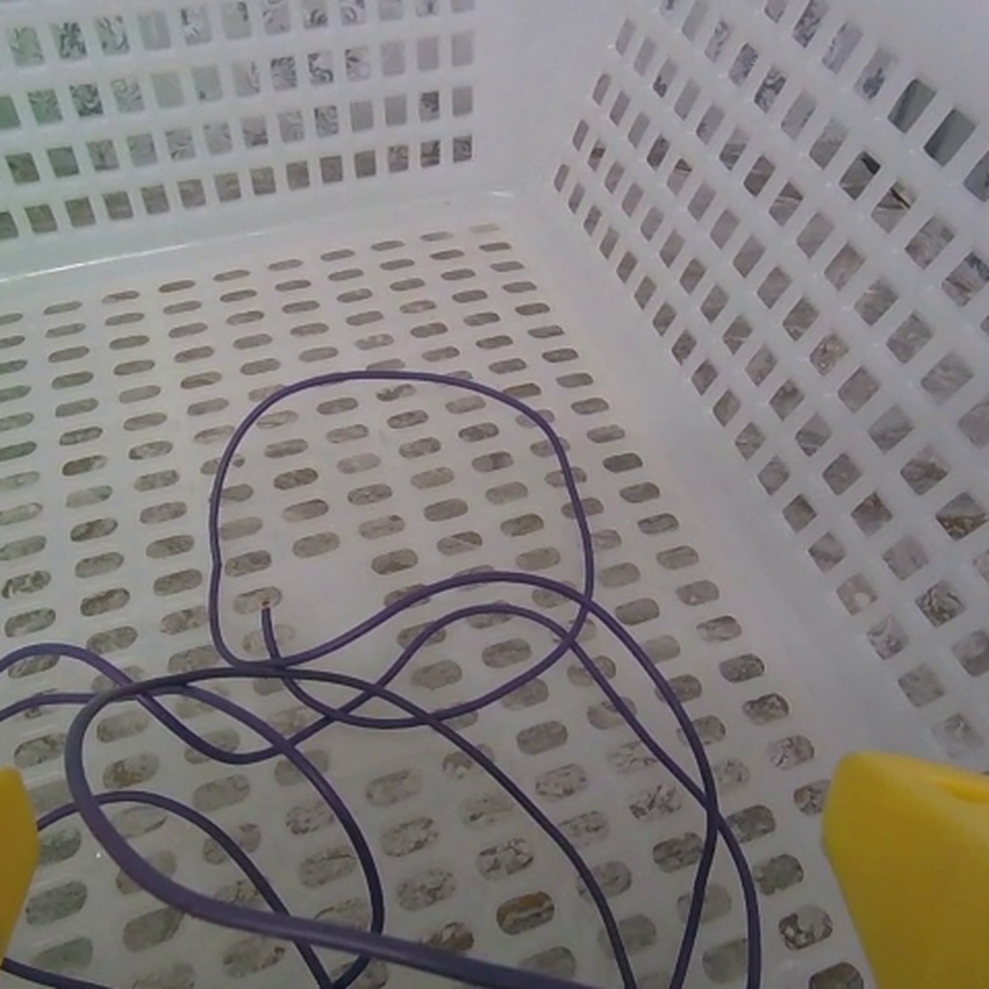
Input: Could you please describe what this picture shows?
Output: A long purple wire lies in loose loops inside a white plastic basket with slotted holes, with two yellow gripper fingers visible at the left and right edges.
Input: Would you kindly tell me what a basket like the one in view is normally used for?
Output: It is normally used for holding, storing or carrying items.
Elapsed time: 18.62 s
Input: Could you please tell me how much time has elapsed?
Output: The elapsed time is 18.62 seconds.
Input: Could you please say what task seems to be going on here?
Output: The gripper seems to be picking up or placing a purple wire in the basket.
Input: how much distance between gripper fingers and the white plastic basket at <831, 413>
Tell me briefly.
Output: 126 millimeters away.
